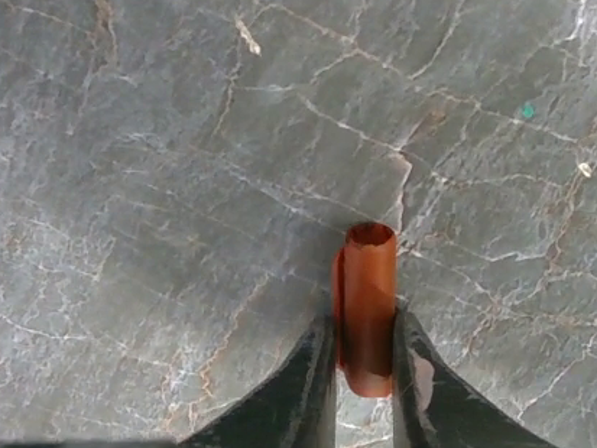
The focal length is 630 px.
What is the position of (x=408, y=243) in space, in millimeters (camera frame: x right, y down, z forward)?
(25, 4, 137)

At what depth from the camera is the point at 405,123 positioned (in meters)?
0.12

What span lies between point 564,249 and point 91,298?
110 millimetres

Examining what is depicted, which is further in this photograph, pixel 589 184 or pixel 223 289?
pixel 223 289

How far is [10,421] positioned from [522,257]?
0.462ft

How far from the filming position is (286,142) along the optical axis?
0.13 metres

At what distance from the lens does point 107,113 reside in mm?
130

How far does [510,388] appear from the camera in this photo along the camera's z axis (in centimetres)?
15.5

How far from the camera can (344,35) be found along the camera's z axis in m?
0.12

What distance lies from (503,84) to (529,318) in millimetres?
58

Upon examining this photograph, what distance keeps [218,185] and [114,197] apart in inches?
0.90

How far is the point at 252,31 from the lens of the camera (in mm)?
119

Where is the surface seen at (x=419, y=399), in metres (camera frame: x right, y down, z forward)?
(0.018, 0.026, 0.091)

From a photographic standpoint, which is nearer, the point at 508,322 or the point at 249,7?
the point at 249,7

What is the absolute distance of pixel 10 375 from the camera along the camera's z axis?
16.7cm

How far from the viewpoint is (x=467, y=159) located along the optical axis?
0.13 m

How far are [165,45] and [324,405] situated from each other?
73 mm

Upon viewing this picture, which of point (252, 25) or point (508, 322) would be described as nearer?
point (252, 25)

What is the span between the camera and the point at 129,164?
0.442 ft

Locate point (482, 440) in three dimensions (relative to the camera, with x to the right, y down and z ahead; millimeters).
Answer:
(23, 27, 74)

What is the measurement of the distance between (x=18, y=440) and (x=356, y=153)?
0.413 feet
